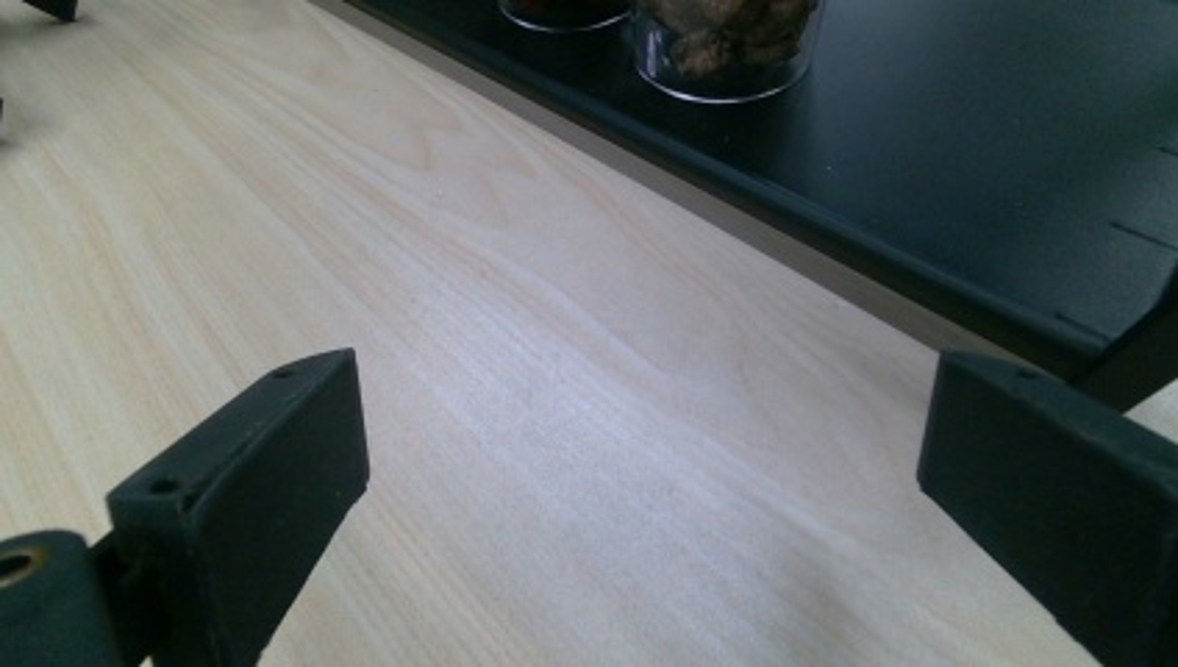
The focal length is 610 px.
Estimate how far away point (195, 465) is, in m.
0.062
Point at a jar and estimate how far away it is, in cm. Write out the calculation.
Location: (720, 48)
Endpoints: (634, 51), (809, 51)
Size in pixels = 809 − 634 = 175 px
Real size ≈ 5.8 cm
Depth = focal length × real size / size in pixels = 610 × 5.8 / 175 = 20.2 cm
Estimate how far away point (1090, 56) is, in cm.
20.6
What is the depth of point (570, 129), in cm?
21.6
